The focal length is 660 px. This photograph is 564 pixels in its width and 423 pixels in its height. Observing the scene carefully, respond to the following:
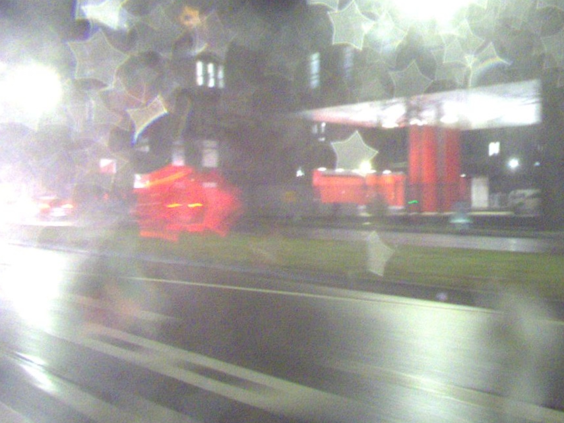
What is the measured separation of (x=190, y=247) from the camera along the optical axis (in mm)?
15823

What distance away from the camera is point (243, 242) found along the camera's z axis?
17.1 m

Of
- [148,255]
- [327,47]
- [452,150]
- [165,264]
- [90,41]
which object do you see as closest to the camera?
[165,264]

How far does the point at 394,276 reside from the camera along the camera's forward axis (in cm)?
956

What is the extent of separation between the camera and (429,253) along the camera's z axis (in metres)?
12.7

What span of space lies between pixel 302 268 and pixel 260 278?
76 centimetres

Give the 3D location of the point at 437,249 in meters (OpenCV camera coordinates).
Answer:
(3.33, 0.81, 13.79)

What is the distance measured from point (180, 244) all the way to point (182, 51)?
178ft

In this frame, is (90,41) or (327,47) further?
(90,41)

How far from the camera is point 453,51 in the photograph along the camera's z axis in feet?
115

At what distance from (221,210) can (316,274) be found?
43128 millimetres

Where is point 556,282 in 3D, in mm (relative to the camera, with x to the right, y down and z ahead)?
(3789, 977, 8692)

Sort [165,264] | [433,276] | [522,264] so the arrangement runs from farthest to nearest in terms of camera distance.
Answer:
[165,264] → [522,264] → [433,276]

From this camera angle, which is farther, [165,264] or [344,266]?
[165,264]

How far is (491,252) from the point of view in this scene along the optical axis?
1290cm

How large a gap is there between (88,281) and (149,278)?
3.26 feet

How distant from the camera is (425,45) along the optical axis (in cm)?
3647

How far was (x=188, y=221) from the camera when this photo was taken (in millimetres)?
36844

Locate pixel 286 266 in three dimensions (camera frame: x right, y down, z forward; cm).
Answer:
(11, 89, 1119)

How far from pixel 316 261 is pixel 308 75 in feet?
112

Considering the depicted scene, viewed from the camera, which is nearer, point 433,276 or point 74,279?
point 433,276

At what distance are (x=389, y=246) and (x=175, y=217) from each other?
919 inches

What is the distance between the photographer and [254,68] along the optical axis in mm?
37022
